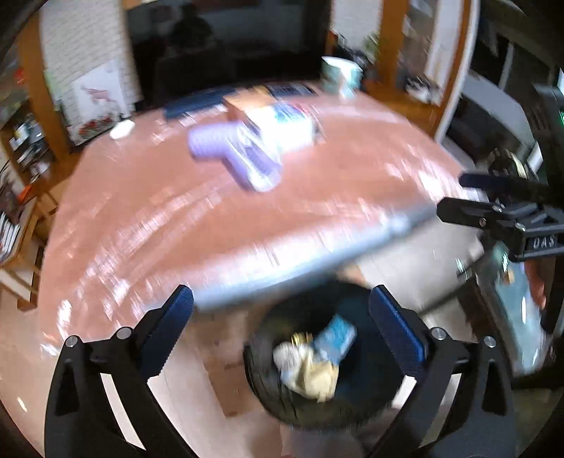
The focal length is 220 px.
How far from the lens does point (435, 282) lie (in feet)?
3.236

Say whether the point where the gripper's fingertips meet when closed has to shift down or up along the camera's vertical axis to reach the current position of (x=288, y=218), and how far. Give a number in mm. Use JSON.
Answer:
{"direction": "up", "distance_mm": 47}

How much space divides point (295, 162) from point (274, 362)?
1.191 ft

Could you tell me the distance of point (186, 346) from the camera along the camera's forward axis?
0.458 meters

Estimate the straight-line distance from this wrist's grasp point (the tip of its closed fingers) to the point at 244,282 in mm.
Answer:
32

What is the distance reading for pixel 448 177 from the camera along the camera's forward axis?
0.866ft

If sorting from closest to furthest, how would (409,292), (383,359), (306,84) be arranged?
1. (383,359)
2. (306,84)
3. (409,292)

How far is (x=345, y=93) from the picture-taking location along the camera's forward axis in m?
0.409

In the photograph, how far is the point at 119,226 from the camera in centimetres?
19.7

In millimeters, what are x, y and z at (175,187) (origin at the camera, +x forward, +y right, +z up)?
(232, -124, 51)

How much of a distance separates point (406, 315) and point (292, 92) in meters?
0.472

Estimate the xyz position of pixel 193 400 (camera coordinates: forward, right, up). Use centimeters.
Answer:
(37.3, -20.8, -41.0)

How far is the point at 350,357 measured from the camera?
1.252 ft

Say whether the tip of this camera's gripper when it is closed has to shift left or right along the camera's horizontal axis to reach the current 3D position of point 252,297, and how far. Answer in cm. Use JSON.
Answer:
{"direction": "left", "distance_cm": 2.1}

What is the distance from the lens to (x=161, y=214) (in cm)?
20.8

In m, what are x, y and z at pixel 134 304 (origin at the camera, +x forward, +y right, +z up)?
(0.149, -0.125, -0.064)

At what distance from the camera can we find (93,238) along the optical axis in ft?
0.608

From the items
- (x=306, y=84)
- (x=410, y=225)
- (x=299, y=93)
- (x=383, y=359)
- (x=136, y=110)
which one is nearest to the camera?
(x=410, y=225)

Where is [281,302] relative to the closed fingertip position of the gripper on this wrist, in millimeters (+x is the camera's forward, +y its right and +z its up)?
(170, 3, -69)

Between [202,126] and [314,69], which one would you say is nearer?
[202,126]

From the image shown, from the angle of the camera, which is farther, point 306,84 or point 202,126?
point 306,84

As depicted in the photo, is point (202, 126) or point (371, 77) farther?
point (371, 77)

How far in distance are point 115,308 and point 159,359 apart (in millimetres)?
128

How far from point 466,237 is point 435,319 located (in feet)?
2.532

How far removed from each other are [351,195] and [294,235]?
86mm

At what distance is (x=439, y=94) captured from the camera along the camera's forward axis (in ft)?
4.748

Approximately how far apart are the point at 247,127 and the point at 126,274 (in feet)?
0.708
